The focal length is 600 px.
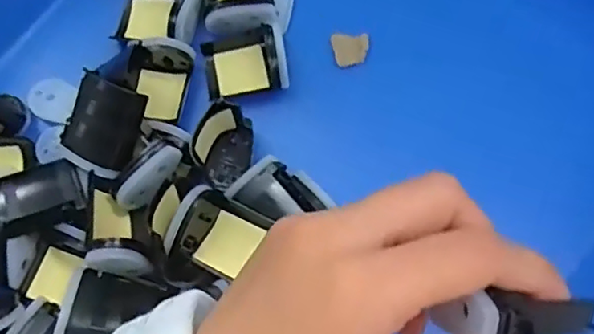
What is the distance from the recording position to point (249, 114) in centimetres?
30.1

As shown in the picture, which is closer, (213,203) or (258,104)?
(213,203)

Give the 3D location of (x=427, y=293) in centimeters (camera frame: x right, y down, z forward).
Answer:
(3.4, 3.3, 15.7)

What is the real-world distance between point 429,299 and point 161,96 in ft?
0.652

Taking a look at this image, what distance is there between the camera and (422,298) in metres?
0.157

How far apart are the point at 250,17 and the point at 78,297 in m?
0.158

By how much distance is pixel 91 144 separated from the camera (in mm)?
274

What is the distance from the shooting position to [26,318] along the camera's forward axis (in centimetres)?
26.0

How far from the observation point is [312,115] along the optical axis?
1.045 feet

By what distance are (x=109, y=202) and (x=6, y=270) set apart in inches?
2.15

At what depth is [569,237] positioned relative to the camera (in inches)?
11.19

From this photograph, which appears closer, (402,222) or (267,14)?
(402,222)

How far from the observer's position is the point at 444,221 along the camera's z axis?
0.175 meters

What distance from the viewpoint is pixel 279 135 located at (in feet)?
0.997

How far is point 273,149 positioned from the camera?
29.7 cm

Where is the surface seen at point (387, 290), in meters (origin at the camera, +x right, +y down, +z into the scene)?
(0.023, 0.031, 0.153)

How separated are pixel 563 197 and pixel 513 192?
2.3 cm

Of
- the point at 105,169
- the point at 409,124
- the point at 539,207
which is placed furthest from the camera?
the point at 409,124

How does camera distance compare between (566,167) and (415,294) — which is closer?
(415,294)

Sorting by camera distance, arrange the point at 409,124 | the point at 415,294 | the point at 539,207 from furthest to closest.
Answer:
1. the point at 409,124
2. the point at 539,207
3. the point at 415,294

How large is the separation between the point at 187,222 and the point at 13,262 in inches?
3.34

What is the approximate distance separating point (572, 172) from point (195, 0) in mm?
207

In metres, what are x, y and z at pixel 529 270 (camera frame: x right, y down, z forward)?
(0.064, 0.029, 0.169)
